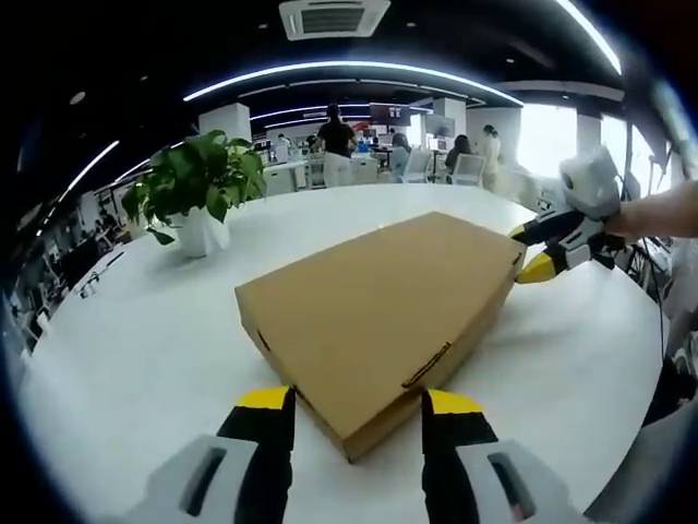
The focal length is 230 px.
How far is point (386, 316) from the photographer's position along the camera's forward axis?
14.0 cm

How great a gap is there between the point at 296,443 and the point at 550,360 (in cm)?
28.7

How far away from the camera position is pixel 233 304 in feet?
1.016

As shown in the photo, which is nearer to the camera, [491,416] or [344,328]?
[344,328]

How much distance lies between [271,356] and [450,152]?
3.246m

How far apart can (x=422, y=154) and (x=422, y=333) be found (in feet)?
9.142

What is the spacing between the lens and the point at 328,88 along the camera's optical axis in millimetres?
3990

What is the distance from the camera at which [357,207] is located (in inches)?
26.59

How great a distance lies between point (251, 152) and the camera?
46.7 cm

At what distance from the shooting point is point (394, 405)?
0.099m

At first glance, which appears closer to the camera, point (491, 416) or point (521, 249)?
point (491, 416)

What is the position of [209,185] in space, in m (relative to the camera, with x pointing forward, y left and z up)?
(0.369, 0.312, 0.209)

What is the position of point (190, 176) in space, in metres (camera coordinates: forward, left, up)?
(0.319, 0.332, 0.214)

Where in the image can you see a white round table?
(142, 349)

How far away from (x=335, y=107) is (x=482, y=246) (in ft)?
9.234

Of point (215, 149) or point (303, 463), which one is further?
point (215, 149)

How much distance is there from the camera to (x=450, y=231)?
0.861 ft

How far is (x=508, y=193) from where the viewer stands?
3278 mm

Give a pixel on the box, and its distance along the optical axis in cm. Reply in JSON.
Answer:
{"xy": [382, 311], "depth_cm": 14.4}

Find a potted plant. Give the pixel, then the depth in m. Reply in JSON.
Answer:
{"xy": [194, 191], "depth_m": 0.347}
